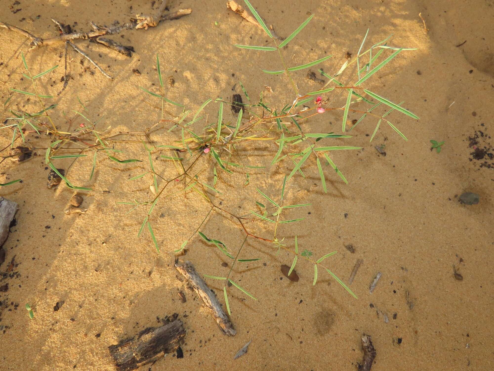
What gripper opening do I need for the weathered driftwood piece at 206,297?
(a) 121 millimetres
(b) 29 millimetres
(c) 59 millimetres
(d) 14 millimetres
d
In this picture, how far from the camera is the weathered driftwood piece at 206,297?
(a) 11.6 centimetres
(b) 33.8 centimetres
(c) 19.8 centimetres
b
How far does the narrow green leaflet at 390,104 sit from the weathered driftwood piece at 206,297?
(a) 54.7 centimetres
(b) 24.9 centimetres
b
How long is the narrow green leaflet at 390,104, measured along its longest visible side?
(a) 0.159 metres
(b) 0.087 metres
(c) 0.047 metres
c
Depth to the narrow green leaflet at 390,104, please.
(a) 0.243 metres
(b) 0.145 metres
a
